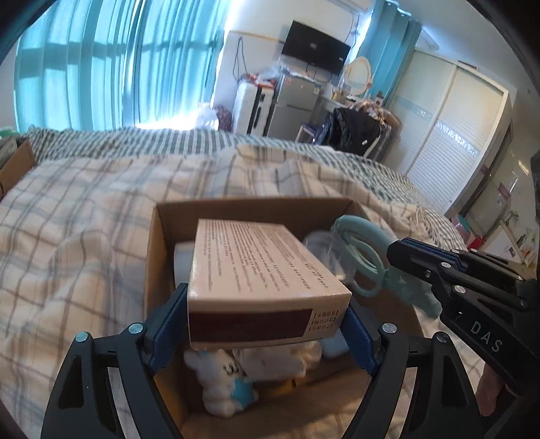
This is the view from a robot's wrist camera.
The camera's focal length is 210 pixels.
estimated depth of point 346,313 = 3.4 inches
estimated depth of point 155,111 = 69.3 inches
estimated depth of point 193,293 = 2.8 inches
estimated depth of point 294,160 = 14.5 inches
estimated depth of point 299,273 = 3.9 inches
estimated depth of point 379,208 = 14.5 inches
